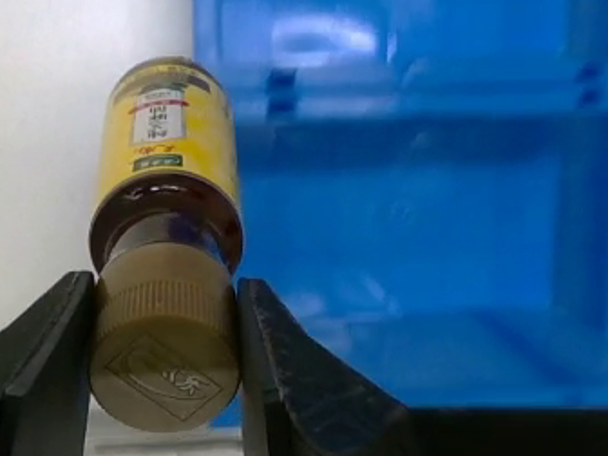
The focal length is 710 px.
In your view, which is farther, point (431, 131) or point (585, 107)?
point (431, 131)

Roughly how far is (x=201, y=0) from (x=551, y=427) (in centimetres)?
28.0

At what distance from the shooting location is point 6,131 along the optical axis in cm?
38.7

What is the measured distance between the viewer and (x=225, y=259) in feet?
0.558

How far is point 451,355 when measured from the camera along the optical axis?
39.7cm

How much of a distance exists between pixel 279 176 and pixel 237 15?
0.311ft

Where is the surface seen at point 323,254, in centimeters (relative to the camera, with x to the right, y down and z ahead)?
(1.0, 1.6, 43.4)

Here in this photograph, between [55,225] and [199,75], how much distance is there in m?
0.219

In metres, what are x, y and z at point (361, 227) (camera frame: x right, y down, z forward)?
(0.033, -0.001, 0.435)

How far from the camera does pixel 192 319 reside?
0.125m

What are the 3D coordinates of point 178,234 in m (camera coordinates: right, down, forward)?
(-0.027, 0.001, 0.150)

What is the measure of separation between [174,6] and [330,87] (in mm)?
134

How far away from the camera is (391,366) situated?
382 millimetres

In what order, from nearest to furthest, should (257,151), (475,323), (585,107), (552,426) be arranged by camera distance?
(552,426) < (585,107) < (257,151) < (475,323)

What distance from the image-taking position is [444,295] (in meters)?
0.454

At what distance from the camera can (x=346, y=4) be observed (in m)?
0.406

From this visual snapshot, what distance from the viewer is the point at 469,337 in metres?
0.420

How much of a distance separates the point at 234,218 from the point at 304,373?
0.083 metres

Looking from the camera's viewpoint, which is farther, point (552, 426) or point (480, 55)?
point (480, 55)

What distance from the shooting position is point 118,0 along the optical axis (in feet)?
1.259

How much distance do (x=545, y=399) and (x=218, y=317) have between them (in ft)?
0.892

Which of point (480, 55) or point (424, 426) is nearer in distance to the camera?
point (424, 426)

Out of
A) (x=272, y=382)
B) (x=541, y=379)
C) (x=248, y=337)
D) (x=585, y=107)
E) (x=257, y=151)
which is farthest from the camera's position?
(x=257, y=151)
